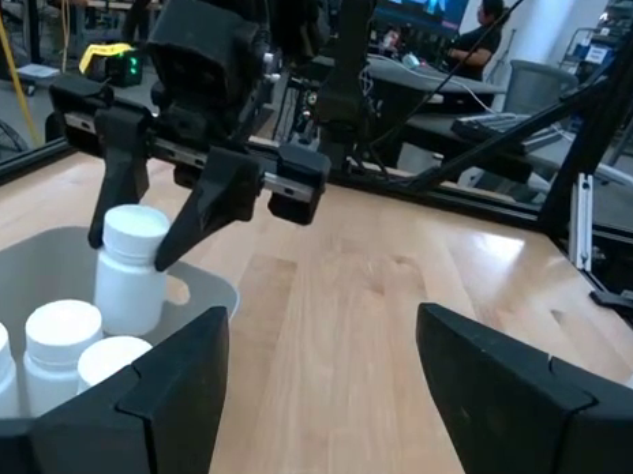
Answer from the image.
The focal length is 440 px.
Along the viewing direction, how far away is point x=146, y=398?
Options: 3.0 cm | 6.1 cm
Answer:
6.1 cm
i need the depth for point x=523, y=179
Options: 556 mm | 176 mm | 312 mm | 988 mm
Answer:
988 mm
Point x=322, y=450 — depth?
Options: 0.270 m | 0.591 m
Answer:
0.270 m
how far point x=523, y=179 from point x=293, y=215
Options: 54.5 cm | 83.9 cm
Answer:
83.9 cm
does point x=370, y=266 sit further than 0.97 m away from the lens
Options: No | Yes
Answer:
No
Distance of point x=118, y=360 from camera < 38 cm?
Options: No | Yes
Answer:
Yes
